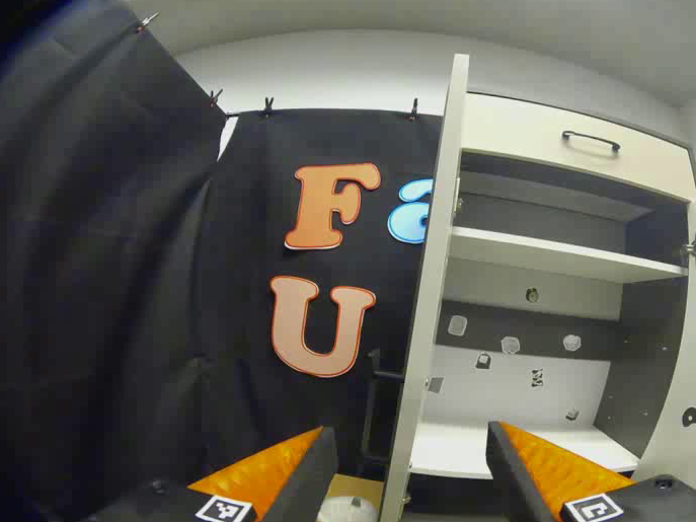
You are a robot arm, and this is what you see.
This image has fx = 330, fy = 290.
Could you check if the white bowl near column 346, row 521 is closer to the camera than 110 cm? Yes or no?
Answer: yes
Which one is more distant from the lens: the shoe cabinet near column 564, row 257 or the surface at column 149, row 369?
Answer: the surface at column 149, row 369
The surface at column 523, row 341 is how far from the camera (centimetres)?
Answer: 68.6 cm
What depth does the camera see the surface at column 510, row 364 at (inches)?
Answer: 26.9 in
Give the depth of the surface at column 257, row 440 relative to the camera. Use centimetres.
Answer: 99.4 cm
